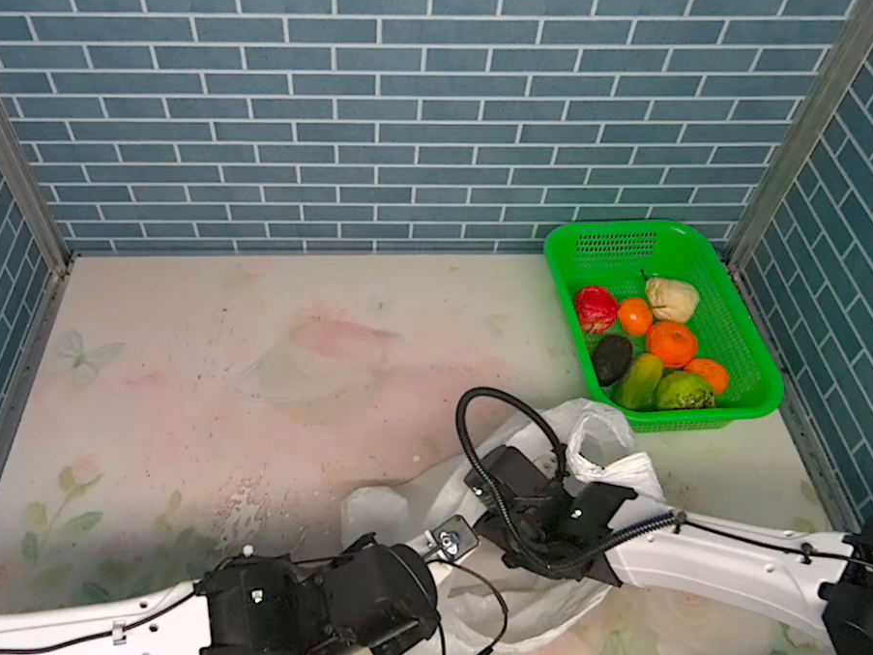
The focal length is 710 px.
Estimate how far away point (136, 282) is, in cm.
122.0
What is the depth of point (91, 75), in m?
1.018
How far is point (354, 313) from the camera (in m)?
1.166
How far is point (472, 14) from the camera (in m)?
0.944
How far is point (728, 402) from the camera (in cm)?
103.6
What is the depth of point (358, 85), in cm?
102.3
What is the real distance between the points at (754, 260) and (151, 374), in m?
1.038
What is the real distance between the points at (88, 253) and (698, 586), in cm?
109.7
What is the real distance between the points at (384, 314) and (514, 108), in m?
0.378
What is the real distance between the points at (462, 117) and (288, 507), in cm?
61.8
